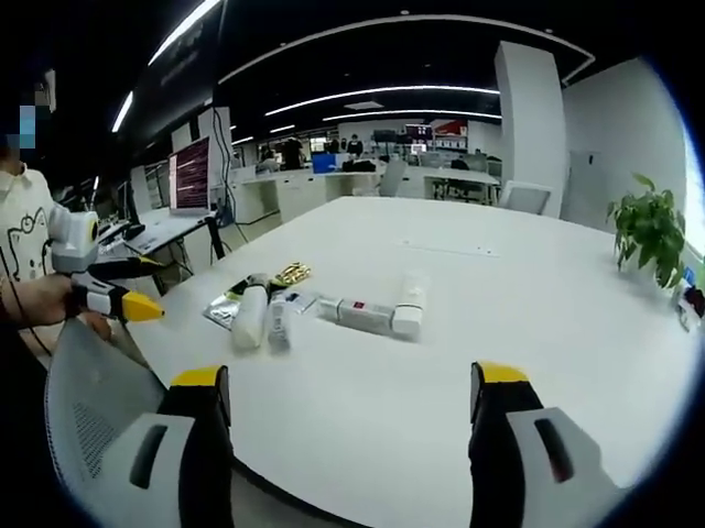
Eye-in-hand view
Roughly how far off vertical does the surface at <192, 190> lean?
About 12 deg
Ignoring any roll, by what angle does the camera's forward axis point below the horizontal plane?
About 27 deg
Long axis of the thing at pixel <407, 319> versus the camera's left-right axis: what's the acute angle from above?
About 73 deg
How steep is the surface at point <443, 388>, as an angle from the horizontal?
About 0 deg
